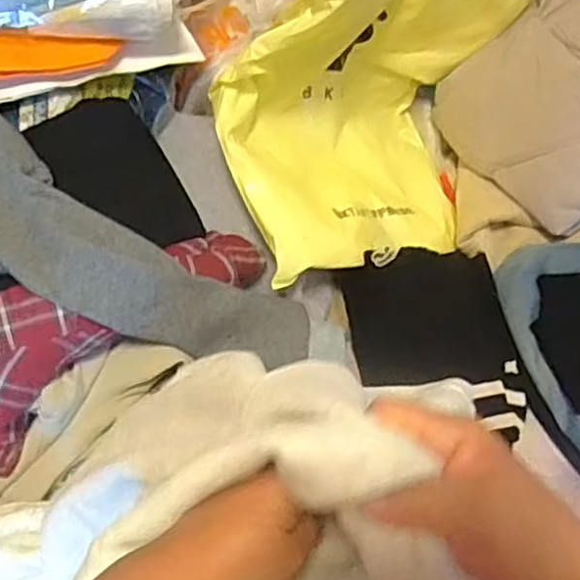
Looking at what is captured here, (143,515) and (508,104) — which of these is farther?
(508,104)

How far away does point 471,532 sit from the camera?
0.28m

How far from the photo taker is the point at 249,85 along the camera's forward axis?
0.84 meters

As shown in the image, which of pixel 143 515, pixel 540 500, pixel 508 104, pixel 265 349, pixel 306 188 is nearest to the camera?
pixel 540 500

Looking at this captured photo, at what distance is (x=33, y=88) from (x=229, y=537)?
2.209ft

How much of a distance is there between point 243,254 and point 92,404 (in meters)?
0.24

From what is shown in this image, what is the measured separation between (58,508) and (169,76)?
0.58 meters

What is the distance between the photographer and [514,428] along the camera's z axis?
851 mm

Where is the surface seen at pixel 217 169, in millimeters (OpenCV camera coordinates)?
(-94, -157, 884)

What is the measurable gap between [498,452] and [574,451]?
642 mm

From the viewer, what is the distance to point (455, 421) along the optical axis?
0.30 meters

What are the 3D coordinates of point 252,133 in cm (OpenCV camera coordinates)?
(-4.8, -20.0, 86.6)

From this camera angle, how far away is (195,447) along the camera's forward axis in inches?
17.63

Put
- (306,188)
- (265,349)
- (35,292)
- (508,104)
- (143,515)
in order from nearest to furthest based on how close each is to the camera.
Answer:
(143,515), (35,292), (265,349), (306,188), (508,104)

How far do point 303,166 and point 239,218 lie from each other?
4.86 inches

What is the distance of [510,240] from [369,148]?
249 millimetres

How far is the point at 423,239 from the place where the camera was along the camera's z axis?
0.94 meters

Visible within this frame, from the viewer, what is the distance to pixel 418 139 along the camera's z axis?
107.1cm

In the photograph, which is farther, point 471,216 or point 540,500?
point 471,216

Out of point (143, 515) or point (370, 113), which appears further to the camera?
point (370, 113)

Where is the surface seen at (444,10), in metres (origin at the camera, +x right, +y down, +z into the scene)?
(0.205, -0.372, 0.905)

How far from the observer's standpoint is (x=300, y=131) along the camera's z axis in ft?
3.09

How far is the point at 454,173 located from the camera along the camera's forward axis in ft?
3.46
